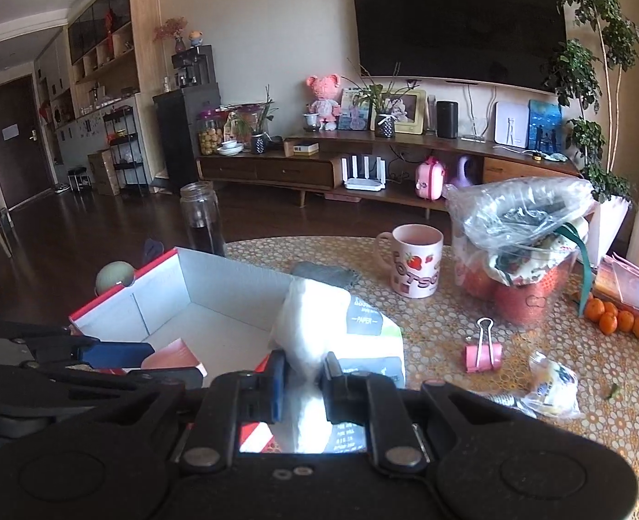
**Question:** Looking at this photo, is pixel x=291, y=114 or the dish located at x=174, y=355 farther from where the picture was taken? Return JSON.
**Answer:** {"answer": "pixel x=291, y=114"}

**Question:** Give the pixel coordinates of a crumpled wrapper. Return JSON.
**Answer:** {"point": [551, 387]}

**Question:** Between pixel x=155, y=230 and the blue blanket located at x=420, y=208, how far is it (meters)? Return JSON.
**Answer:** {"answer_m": null}

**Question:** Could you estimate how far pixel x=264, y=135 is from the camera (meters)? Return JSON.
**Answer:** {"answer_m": 2.202}

